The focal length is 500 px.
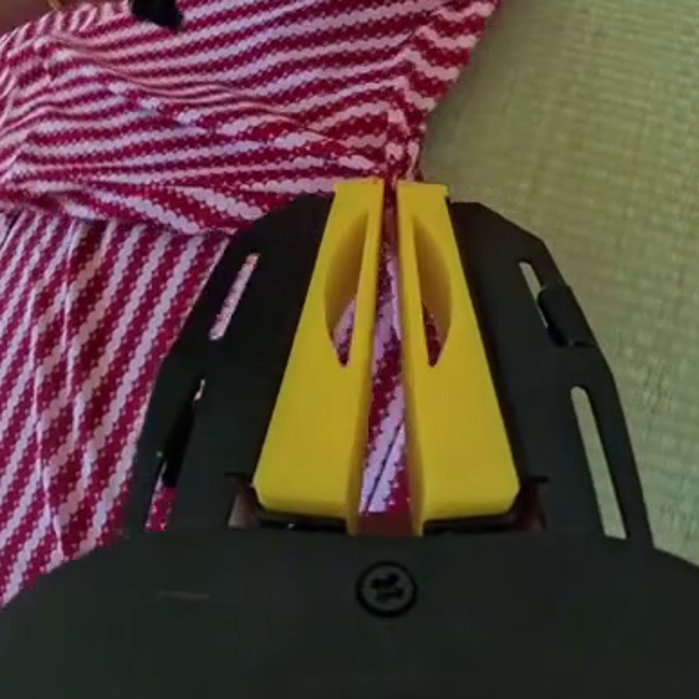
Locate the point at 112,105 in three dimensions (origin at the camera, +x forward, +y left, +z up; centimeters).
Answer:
(20.4, 11.5, 10.7)

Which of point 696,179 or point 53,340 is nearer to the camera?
point 696,179

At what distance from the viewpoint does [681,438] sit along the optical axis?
0.464ft

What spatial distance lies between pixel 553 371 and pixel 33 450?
0.676 feet

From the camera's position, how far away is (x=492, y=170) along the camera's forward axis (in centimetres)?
16.8

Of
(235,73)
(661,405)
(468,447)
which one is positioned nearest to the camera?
(468,447)

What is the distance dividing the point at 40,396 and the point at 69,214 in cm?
8.0

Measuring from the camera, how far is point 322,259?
3.70 inches

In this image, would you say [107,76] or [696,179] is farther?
[107,76]

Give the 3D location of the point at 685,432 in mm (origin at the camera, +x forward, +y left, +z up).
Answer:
(141, -105, -33)

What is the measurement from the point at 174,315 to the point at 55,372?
61 millimetres

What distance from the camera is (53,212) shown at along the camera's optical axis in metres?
0.206

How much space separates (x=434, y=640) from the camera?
0.050 metres

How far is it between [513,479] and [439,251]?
0.151ft

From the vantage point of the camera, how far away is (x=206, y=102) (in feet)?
0.624

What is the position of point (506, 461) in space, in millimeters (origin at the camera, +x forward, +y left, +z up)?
(69, -21, -16)

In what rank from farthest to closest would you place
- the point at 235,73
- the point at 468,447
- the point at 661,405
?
the point at 235,73, the point at 661,405, the point at 468,447

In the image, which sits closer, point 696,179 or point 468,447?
point 468,447

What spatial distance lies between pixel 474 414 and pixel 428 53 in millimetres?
158

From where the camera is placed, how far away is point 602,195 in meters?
0.156

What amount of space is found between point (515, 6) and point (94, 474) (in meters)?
0.258

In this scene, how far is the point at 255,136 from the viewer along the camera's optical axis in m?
0.181

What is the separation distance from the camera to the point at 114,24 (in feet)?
0.714
